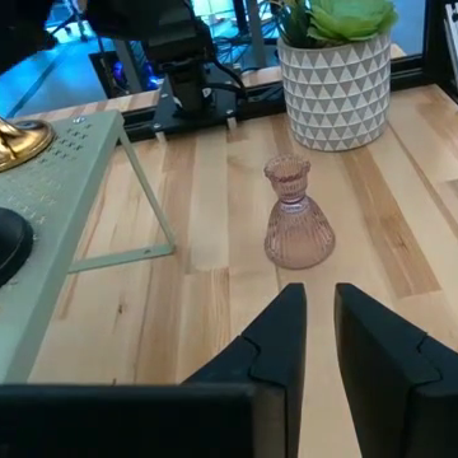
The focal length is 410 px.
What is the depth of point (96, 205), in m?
0.518
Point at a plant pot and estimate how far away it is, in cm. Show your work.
Pixel: (336, 76)
Edge pixels: (285, 96), (389, 90)
Apparent span = sqrt((389 - 285)^2 + (96 - 90)^2) = 104 px
Real span ≈ 12.6 cm
Depth = focal length * real span / apparent span = 410 * 12.6 / 104 = 49.7 cm
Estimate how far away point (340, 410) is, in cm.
28.2
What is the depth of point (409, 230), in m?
0.400
